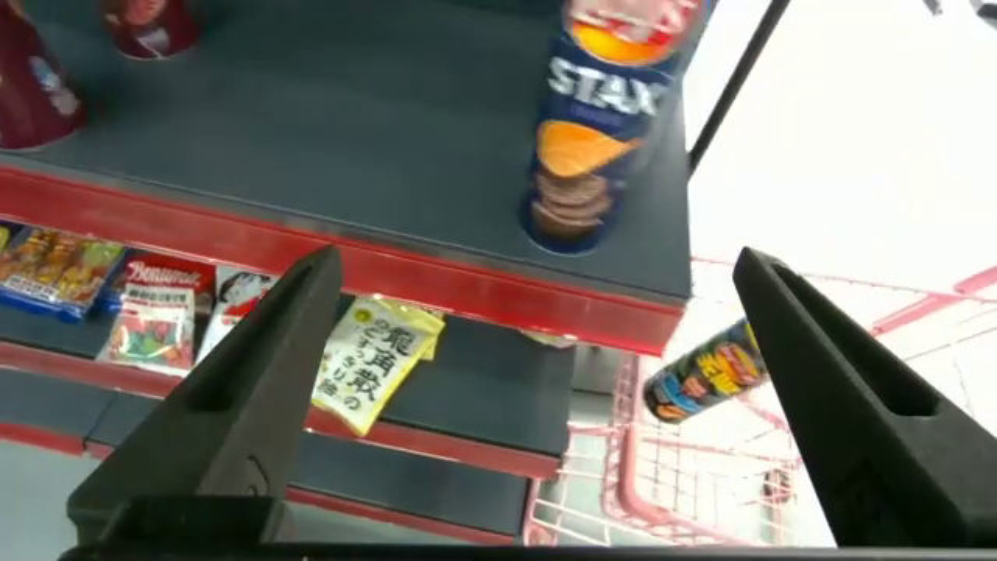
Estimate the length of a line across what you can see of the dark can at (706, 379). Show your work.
Actual size ≈ 6.1 cm
Edges: (689, 352), (721, 402)
Apparent size = sqrt((721 - 689)^2 + (402 - 352)^2) = 59 px
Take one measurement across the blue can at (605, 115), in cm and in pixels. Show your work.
Actual size ≈ 5.4 cm
Edges: (547, 90), (648, 134)
Apparent size = sqrt((648 - 547)^2 + (134 - 90)^2) = 110 px
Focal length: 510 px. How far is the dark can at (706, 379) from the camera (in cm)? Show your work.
Distance from the camera = focal length * actual size / apparent size = 510 * 6.1 / 59 = 52.7 cm
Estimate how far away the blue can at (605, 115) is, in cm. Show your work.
Distance from the camera = focal length * actual size / apparent size = 510 * 5.4 / 110 = 25.0 cm
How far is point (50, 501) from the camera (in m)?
1.033
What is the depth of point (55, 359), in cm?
70.5
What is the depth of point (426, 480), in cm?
103.6
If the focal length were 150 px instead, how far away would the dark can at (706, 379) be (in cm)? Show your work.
Distance from the camera = focal length * actual size / apparent size = 150 * 6.1 / 59 = 15.5 cm
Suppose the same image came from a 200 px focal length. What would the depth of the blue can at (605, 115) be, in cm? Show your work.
Distance from the camera = focal length * actual size / apparent size = 200 * 5.4 / 110 = 9.8 cm
